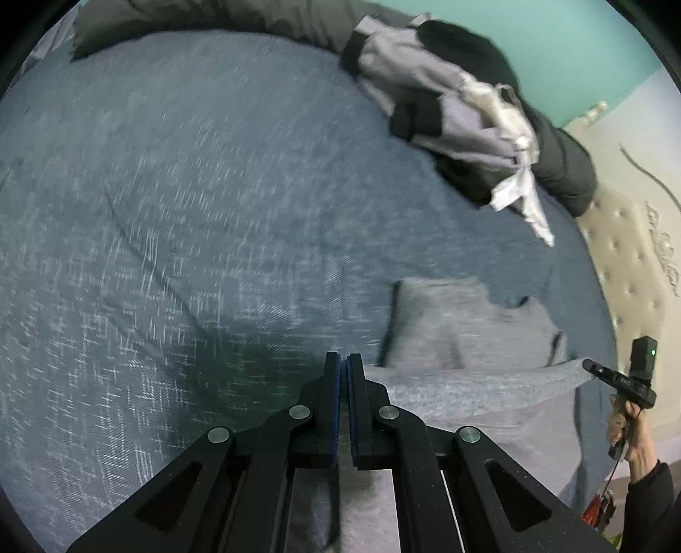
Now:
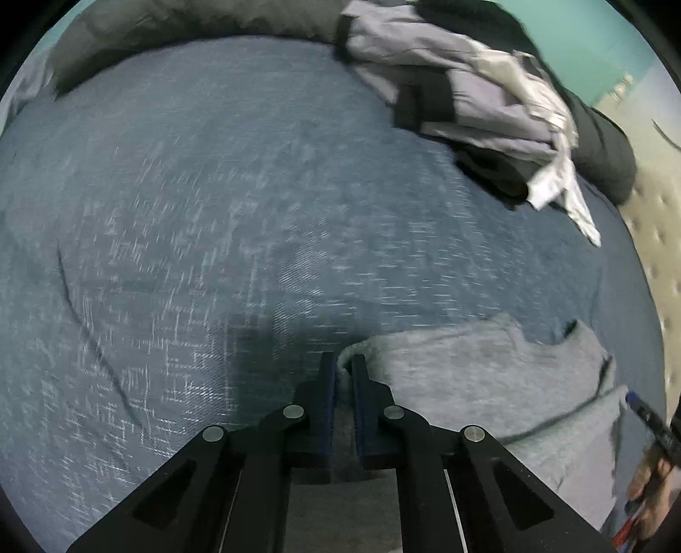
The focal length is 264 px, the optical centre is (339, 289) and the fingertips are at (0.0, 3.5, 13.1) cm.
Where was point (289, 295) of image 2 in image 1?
[332, 245]
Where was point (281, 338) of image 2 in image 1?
[330, 272]
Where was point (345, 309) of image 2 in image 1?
[370, 260]
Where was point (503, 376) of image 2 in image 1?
[475, 319]
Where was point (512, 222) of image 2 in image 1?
[477, 218]
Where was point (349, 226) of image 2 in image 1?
[368, 205]
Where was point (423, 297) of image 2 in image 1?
[417, 259]
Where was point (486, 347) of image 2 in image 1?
[462, 295]
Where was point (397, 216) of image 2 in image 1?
[398, 203]
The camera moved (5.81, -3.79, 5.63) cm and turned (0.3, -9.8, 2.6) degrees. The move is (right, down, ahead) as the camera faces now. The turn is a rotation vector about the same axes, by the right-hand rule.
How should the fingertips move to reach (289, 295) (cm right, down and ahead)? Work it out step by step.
Same point in image 1: (332, 245)
Lens distortion: small
With the camera's turn undone = (332, 245) rotated by (-0.3, 9.8, -2.6) degrees = (375, 245)
Parallax in x = 375 - 289 = 86 px
Pixels from centre = 375 - 339 = 36 px
Depth = (focal length * move right - pixels from centre * move ahead) / parallax = (264 * 5.81 - 36 * 5.63) / 86 = (1533.84 - 202.68) / 86 = 1331.16 / 86 = 15.5 cm
Right of the camera = (x - centre x) * depth / focal length = (289 - 339) * 15.5 / 264 = -2.9 cm
Down from the camera = (y - centre y) * depth / focal length = (295 - 289) * 15.5 / 264 = 0.4 cm
Offset = (right, down, depth) - fingertips = (-2.9, 0.4, 15.5) - (0.0, 3.5, 13.1) = (-2.9, -3.1, 2.4) cm
Would closing now pinch that exact spot? no
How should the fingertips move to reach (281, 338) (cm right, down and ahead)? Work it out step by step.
Same point in image 1: (330, 272)
Lens distortion: small
With the camera's turn undone = (330, 272) rotated by (-0.3, 9.8, -2.6) degrees = (375, 273)
Parallax in x = 375 - 281 = 94 px
Pixels from centre = 375 - 339 = 36 px
Depth = (focal length * move right - pixels from centre * move ahead) / parallax = (264 * 5.81 - 36 * 5.63) / 94 = (1533.84 - 202.68) / 94 = 1331.16 / 94 = 14.2 cm
Right of the camera = (x - centre x) * depth / focal length = (281 - 339) * 14.2 / 264 = -3.1 cm
Down from the camera = (y - centre y) * depth / focal length = (338 - 289) * 14.2 / 264 = 2.6 cm
Offset = (right, down, depth) - fingertips = (-3.1, 2.6, 14.2) - (0.0, 3.5, 13.1) = (-3.1, -0.9, 1.1) cm
Would closing now pinch that exact spot? maybe
